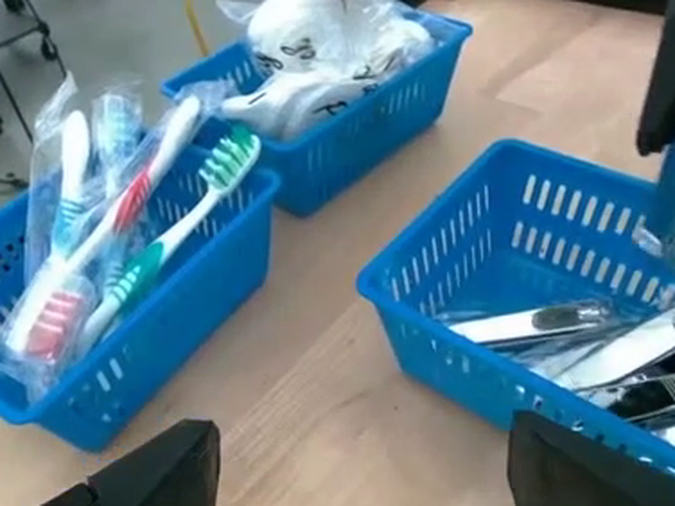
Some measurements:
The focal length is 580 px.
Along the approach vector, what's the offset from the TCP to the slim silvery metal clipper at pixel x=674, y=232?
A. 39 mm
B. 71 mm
B
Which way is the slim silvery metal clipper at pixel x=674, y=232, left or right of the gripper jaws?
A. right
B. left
A
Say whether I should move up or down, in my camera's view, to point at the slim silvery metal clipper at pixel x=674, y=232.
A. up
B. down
A
